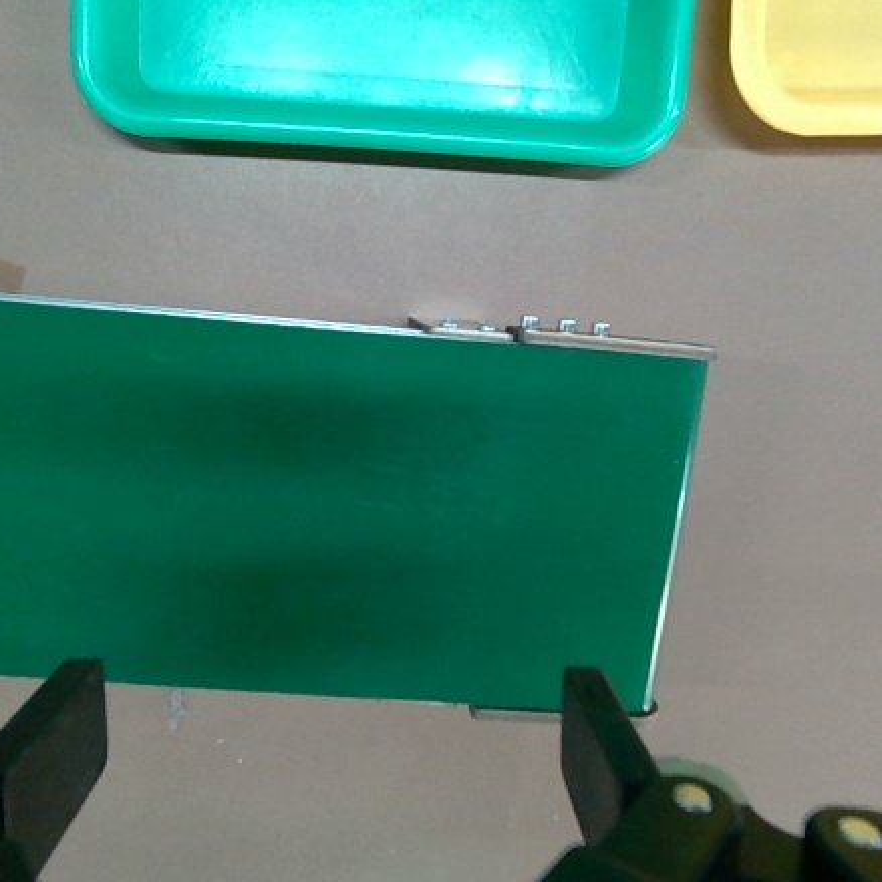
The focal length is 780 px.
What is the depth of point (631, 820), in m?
0.100
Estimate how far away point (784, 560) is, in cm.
39.0
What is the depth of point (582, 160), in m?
0.330
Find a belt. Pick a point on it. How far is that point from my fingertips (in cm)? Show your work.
Where the fingertips would meet: at (340, 685), depth ≈ 16.4 cm
Belt: at (204, 500), depth ≈ 29.9 cm
Ahead = object depth − fingertip depth = 29.9 − 16.4 = 13.5 cm
Right of the fingertips ≈ -6.1 cm
Down from the fingertips ≈ -2.2 cm
Distance = √(ahead² + right² + down²) = √(13.5² + (-6.1)² + (-2.2)²) = 15.0 cm
